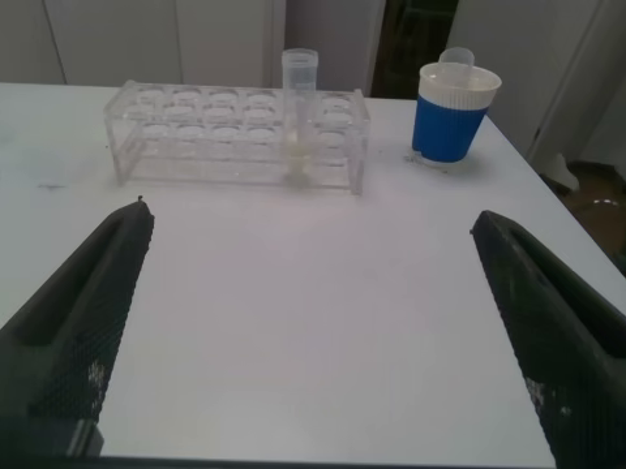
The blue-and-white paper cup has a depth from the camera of 404 mm.
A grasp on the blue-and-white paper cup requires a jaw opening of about 65 mm.
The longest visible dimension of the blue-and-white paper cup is 97 mm.
